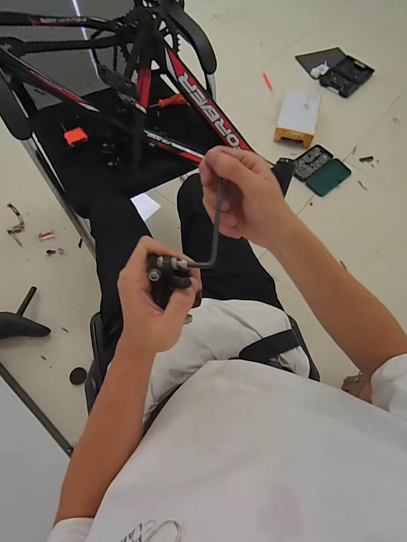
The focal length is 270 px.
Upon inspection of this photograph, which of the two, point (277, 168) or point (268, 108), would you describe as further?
point (268, 108)

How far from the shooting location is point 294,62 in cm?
165.5

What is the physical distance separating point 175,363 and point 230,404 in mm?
102

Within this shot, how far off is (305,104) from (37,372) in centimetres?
173.0

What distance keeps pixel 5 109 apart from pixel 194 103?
0.436m

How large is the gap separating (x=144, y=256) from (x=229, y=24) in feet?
7.712

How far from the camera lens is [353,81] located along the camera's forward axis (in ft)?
5.099

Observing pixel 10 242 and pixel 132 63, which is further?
pixel 10 242

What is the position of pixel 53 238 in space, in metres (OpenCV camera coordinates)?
(-0.640, -0.140, 1.152)

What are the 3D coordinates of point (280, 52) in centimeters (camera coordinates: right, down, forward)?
(49.2, -139.8, 172.2)

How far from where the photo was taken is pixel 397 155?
1.355m

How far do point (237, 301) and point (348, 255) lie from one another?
0.967 metres

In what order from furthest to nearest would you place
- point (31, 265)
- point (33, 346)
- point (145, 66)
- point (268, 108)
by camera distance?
point (268, 108)
point (31, 265)
point (33, 346)
point (145, 66)

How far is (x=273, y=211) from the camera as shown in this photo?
0.270 metres

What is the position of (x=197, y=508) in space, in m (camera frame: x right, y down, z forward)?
(-0.005, 0.181, 0.205)

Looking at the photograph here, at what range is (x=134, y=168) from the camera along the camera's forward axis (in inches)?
29.71

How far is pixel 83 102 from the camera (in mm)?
658

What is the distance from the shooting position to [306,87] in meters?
1.582

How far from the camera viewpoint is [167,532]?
0.191 metres

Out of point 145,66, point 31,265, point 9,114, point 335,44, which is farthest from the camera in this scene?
point 335,44

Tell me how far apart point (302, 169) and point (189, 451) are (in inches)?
53.92

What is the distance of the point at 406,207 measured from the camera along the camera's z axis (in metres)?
1.247

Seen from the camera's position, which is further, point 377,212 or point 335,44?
point 335,44
